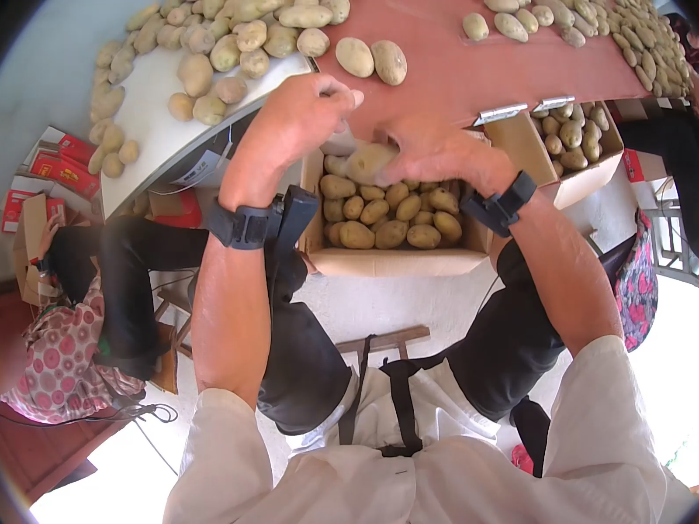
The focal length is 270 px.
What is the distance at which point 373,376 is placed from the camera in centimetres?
44.8

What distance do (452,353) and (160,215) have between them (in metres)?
0.773

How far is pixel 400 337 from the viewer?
787mm

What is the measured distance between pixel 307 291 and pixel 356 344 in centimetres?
22.2

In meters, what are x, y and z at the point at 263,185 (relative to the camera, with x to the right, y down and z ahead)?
(-0.064, -0.057, 0.187)

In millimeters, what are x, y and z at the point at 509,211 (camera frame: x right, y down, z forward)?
(156, -50, 226)

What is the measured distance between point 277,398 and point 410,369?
233 millimetres

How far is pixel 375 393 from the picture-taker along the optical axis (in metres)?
0.424

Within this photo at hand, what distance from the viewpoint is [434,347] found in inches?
31.06

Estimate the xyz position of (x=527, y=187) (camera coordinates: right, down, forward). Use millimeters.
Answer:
(164, -70, 201)

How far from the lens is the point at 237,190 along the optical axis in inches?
7.11

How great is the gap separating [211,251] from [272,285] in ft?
0.307

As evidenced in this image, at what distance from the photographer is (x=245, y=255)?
0.696 ft

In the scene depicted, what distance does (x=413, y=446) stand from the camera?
31.1 centimetres

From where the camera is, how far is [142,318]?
21.82 inches

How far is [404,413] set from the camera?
1.149 ft

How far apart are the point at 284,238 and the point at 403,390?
0.999 feet
